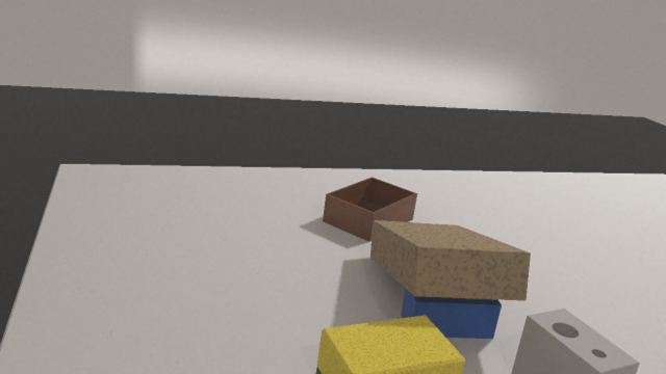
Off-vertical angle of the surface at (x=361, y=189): 0°
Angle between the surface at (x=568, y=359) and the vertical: 0°
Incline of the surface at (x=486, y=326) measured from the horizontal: 90°
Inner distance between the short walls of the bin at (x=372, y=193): 3 in
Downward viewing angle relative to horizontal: 21°
